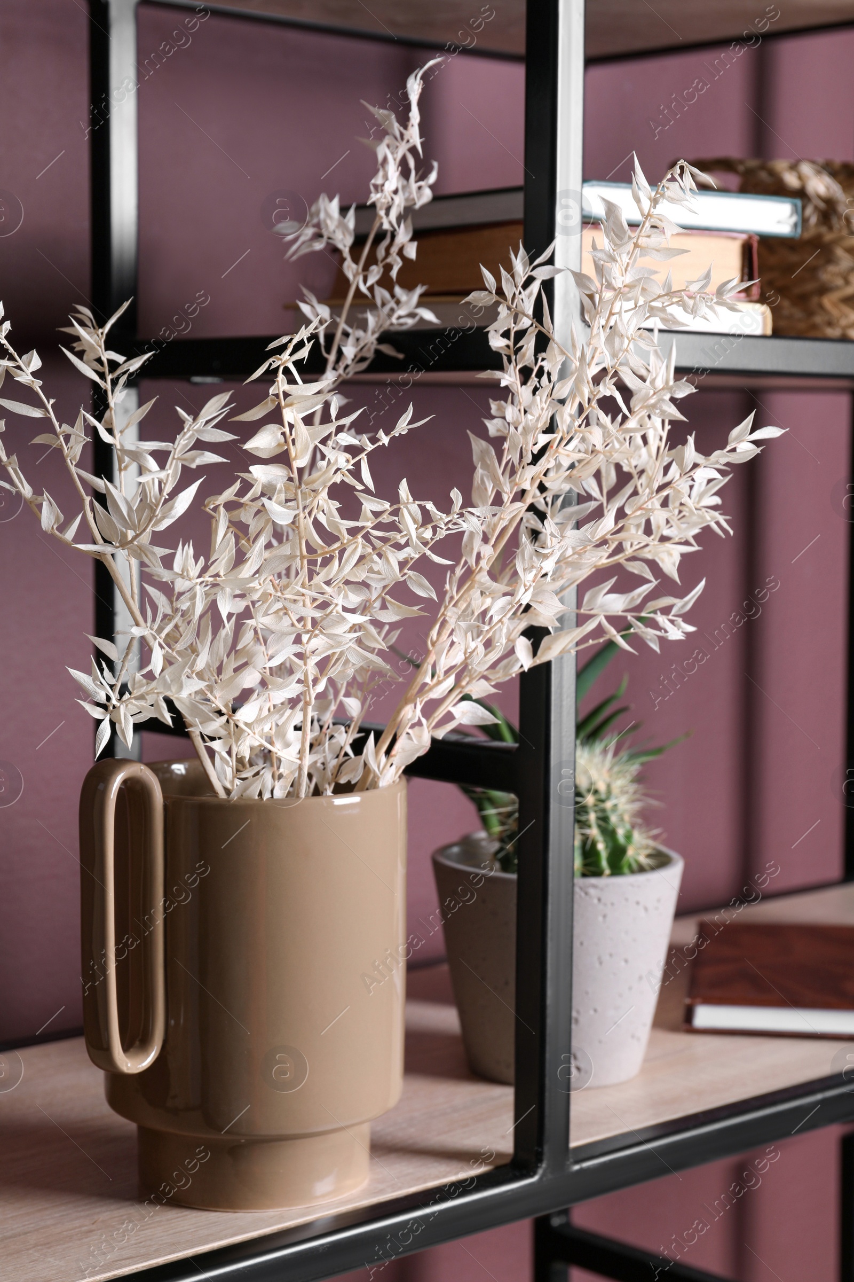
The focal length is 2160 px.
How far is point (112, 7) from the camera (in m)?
1.287
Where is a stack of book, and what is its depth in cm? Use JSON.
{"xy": [502, 228], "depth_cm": 116.5}
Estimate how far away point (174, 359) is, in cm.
121.9
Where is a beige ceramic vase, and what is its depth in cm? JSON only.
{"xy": [242, 981], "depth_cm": 104.2}
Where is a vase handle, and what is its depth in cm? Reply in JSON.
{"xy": [105, 912], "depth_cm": 103.3}
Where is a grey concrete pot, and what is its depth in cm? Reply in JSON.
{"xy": [597, 962], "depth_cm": 122.1}
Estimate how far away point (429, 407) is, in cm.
150.3
